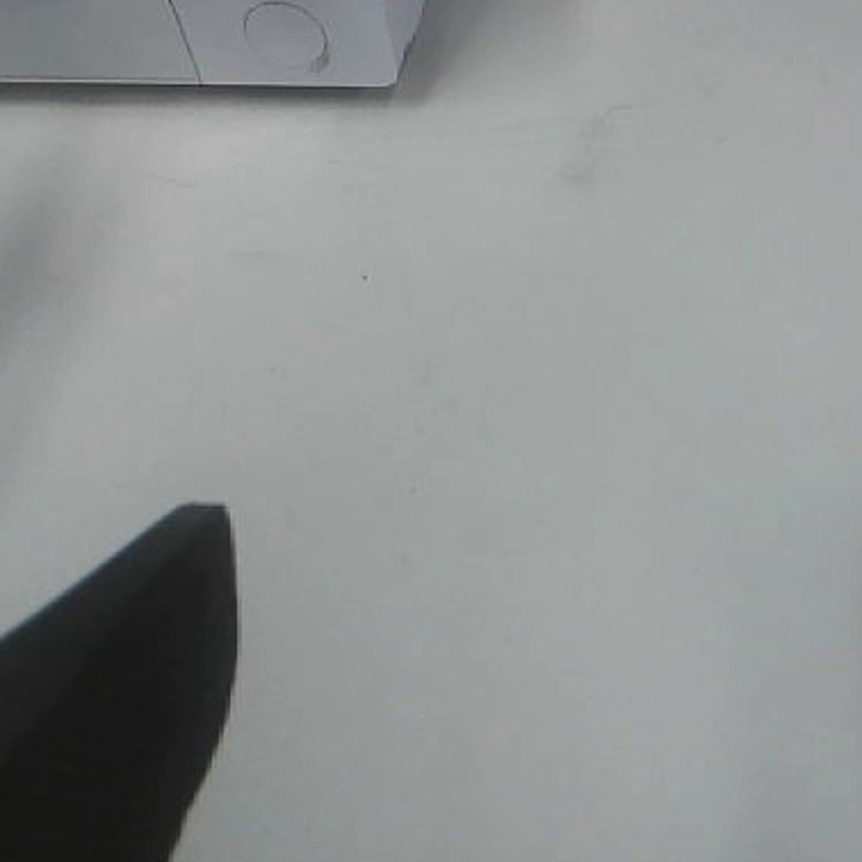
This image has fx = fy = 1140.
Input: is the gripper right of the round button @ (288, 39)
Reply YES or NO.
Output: YES
